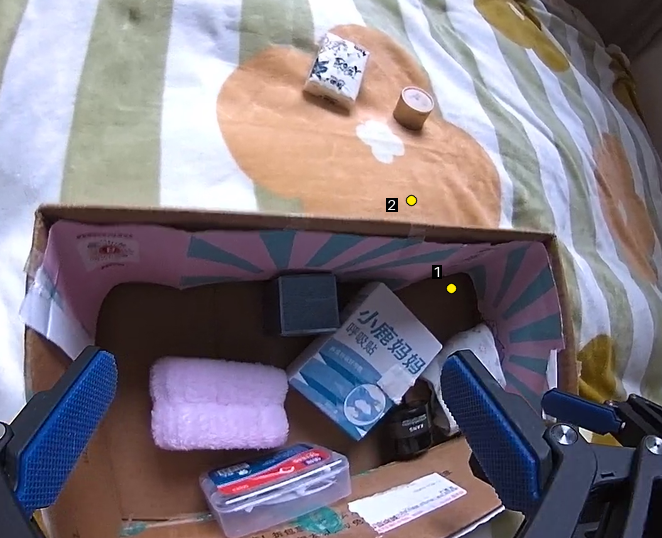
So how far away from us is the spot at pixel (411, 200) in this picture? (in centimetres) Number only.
31.6
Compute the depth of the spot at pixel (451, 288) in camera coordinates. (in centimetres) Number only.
31.3
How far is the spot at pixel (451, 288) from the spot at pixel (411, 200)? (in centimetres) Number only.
8.0
